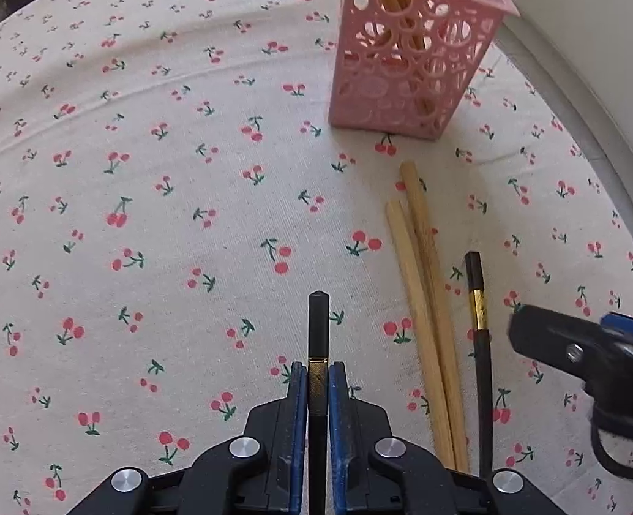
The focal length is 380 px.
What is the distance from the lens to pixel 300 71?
224 millimetres

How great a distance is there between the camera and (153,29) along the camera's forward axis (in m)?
0.226

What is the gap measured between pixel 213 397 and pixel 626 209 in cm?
78.5

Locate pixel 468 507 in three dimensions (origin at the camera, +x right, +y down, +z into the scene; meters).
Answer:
(0.030, 0.048, 0.057)

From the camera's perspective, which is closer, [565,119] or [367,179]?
[367,179]

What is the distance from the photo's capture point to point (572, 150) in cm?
22.7

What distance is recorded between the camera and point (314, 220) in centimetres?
18.5

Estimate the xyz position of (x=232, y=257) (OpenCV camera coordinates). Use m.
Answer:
(-0.039, 0.000, 0.175)

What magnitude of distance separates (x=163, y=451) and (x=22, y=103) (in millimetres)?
261

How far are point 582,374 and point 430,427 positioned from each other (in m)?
0.079

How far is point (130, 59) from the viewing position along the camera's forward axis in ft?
0.719

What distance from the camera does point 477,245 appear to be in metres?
0.189

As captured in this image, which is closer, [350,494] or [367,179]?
[350,494]

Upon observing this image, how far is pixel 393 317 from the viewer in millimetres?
171

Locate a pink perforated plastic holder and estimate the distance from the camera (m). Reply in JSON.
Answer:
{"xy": [406, 60], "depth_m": 0.159}

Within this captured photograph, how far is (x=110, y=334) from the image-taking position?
156 mm

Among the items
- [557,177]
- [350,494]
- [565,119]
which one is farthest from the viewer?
[565,119]

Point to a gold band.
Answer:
[318,384]
